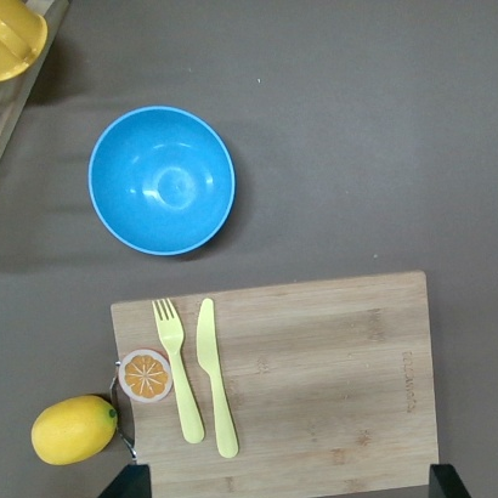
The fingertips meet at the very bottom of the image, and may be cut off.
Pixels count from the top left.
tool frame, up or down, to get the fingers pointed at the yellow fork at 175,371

In the tool frame, the vertical direction toward the yellow fork at 175,371 is down.

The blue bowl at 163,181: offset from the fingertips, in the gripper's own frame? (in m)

Using the gripper's own axes, the move from the fingertips to the blue bowl at 163,181 is 0.148 metres to the left, 0.150 metres up and 0.320 metres forward.

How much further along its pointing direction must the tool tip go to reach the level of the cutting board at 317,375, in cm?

The remaining forward travel before the fingers are even with the cutting board at 317,375 is 33.2 centimetres.

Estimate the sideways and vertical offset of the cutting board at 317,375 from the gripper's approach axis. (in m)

The alignment correction needed for the cutting board at 317,375 in the gripper's own frame is 0.006 metres to the right and 0.051 metres down.

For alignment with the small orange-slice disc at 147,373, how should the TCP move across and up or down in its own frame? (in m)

The in-plane displacement from the gripper axis to the small orange-slice disc at 147,373 amounts to 0.172 metres to the left and 0.047 metres down.

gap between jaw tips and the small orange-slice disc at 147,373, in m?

The small orange-slice disc at 147,373 is located 0.370 metres from the end effector's fingertips.

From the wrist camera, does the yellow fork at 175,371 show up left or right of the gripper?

To bring the tool in line with the yellow fork at 175,371, nudge it left.

